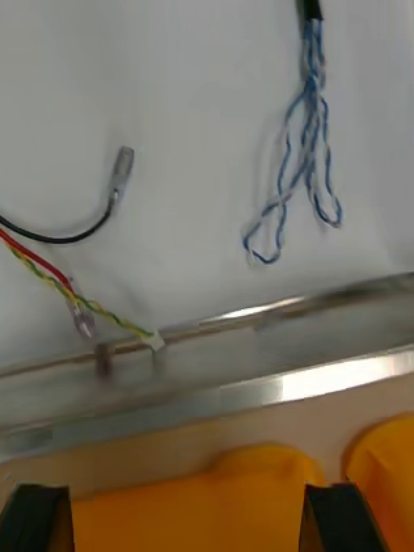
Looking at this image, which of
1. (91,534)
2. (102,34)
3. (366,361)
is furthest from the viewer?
(91,534)

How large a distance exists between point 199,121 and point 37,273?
0.250ft

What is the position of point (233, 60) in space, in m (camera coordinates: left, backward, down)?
(-0.008, -0.159, -0.067)

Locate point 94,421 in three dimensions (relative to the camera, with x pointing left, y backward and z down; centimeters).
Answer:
(3.7, -17.2, 4.8)

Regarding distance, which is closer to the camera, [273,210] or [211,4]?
[211,4]

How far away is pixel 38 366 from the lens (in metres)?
0.188

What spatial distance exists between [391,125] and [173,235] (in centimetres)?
8.2

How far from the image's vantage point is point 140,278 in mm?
184

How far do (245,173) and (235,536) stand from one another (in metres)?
0.124

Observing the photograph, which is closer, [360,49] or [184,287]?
[360,49]

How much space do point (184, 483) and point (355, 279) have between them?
4.23 inches

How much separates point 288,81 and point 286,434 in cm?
13.9

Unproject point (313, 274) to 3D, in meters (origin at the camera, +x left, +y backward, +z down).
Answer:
(-0.039, -0.190, -0.001)

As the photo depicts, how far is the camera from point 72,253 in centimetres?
17.8

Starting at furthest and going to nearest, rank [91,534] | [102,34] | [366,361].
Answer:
1. [91,534]
2. [366,361]
3. [102,34]

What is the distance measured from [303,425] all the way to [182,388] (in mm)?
69

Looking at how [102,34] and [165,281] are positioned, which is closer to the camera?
[102,34]

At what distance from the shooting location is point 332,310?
18.8cm

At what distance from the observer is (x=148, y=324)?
0.191m

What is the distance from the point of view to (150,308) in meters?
0.189

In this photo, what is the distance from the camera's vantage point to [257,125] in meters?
0.168

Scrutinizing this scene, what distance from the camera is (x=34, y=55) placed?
152 mm

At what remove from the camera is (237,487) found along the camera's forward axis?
20.7 centimetres
